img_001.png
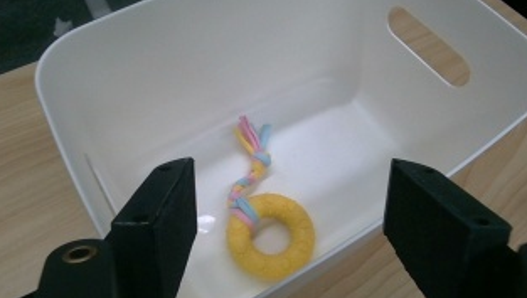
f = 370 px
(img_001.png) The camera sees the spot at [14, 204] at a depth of twelve inches.
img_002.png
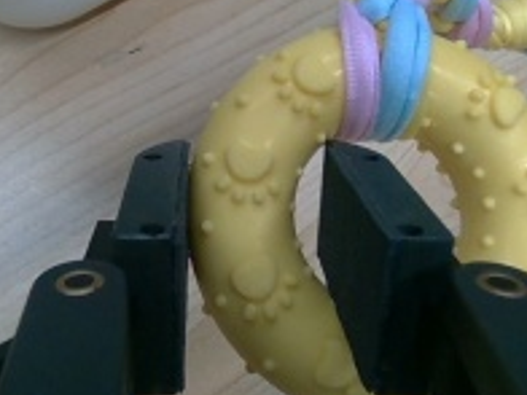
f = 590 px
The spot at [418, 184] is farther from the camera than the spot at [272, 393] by one inch.
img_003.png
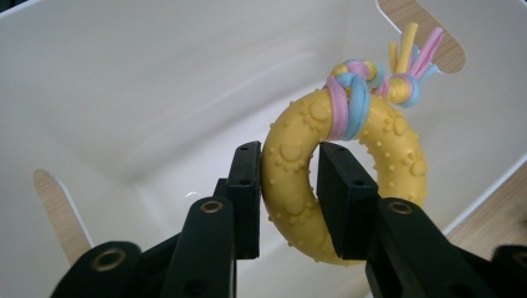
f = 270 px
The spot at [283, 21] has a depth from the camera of nine inches.
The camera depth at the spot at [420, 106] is nine inches.
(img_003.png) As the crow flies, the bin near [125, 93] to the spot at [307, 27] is seven inches.
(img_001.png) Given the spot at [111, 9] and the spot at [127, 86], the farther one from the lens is the spot at [111, 9].
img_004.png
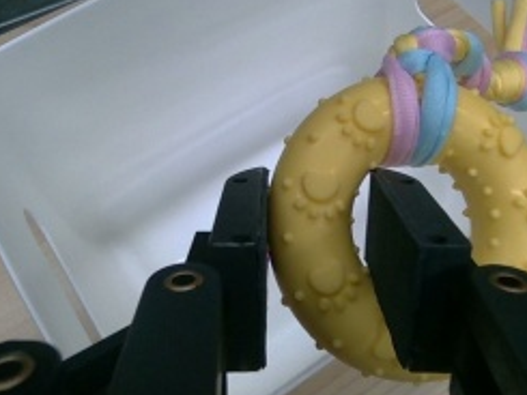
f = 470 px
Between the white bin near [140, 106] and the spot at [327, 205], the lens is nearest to the spot at [327, 205].
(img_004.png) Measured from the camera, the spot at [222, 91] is thirteen inches away.
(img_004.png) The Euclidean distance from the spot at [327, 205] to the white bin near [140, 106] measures eight inches.
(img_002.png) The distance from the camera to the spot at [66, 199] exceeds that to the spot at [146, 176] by four inches.
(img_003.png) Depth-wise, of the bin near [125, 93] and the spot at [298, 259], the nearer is the bin near [125, 93].
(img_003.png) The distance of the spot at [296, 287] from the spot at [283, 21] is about nine inches.
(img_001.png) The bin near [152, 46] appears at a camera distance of ten inches.
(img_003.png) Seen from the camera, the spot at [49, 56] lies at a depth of six inches.
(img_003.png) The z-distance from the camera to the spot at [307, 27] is ten inches.
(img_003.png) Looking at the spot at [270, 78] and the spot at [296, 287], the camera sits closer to the spot at [296, 287].
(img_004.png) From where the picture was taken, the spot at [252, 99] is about thirteen inches away.
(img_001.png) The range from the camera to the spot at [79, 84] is nine inches.
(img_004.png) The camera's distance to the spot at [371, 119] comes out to three inches.
